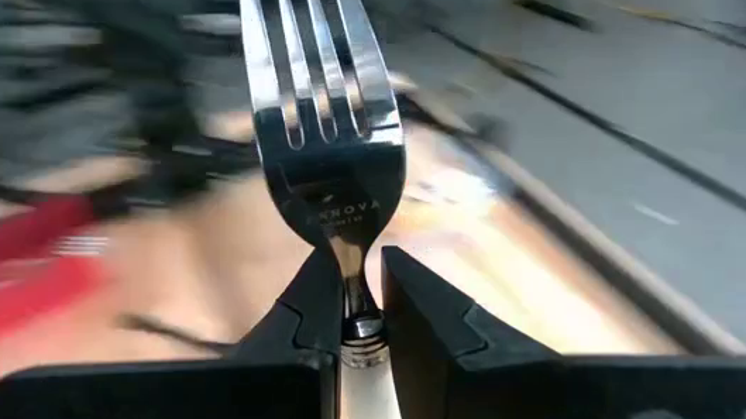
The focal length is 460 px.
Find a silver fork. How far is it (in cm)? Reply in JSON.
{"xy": [336, 168], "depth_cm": 9.0}
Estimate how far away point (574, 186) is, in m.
1.787
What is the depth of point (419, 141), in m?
0.624
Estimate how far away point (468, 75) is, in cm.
261.1
